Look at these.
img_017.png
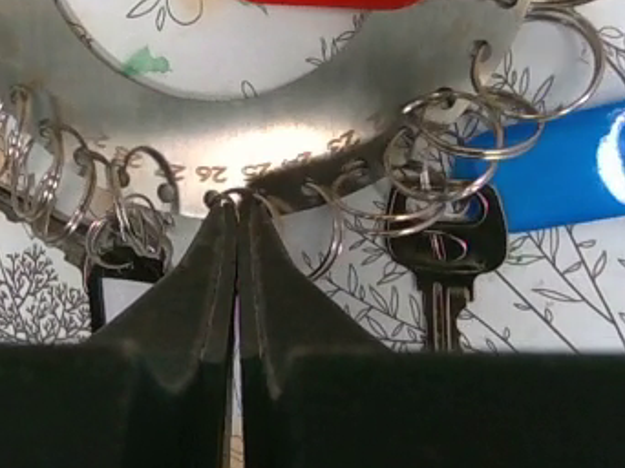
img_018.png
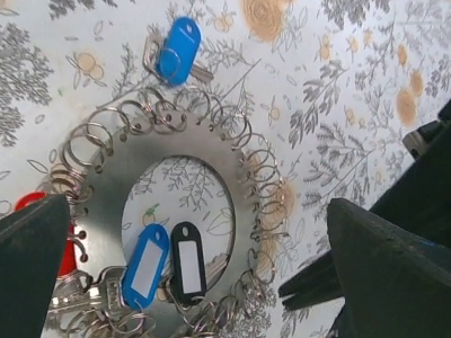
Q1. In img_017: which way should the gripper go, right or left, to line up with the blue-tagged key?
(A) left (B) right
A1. B

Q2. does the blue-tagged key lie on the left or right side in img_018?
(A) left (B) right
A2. A

